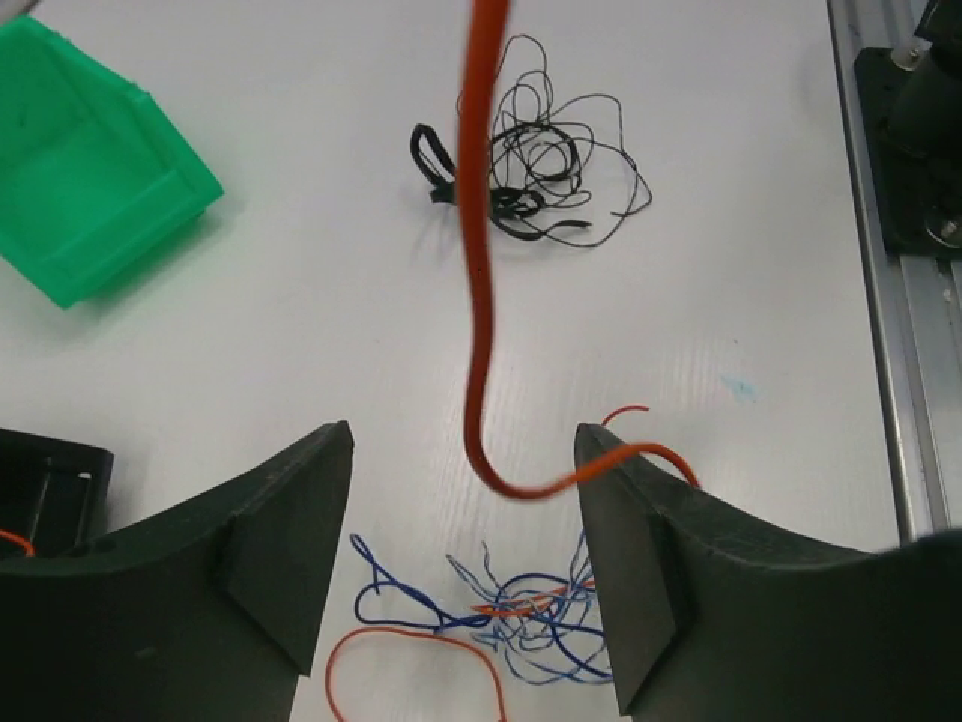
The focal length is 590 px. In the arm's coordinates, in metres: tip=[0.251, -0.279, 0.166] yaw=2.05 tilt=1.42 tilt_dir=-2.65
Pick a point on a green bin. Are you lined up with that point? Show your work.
Green bin: at (89, 166)
Going straight down, the gripper lands at: (494, 568)
Offset right in the image ≈ -0.294 m
Offset up in the image ≈ 0.285 m
Image right, in the arm's axes = (cos(yaw), sin(yaw)) = (cos(2.05), sin(2.05)) = (-0.461, 0.887)
Image up, in the arm's axes = (-sin(yaw), cos(yaw)) = (-0.887, -0.461)
Move = offset right × image right + offset up × image up = -0.294 × (-0.461, 0.887) + 0.285 × (-0.887, -0.461) = (-0.117, -0.392) m
Target = tip + move = (0.251, -0.279) + (-0.117, -0.392) = (0.134, -0.671) m
Length of the move = √((-0.117)² + (-0.392)²) = 0.409 m
Lined up (within 0.02 m)? 0.409 ≥ 0.02, so no
